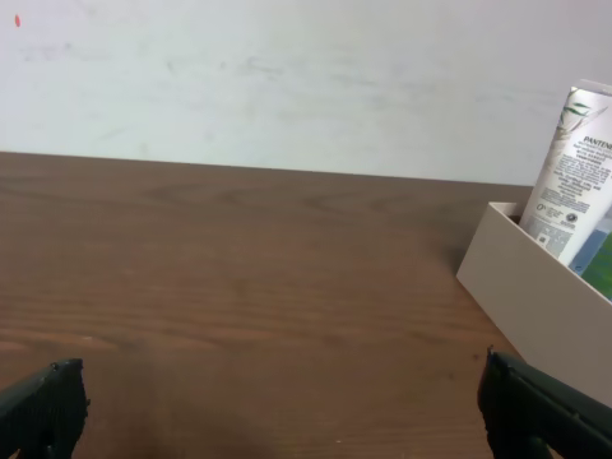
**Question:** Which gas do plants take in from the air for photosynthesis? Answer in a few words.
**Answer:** Carbon dioxide

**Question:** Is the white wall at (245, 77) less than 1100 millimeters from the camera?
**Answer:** Yes

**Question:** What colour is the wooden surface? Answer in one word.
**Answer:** Brown

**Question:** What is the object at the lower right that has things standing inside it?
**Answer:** It is an open box with plain, pale sides.

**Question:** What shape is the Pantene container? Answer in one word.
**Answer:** Cylindrical

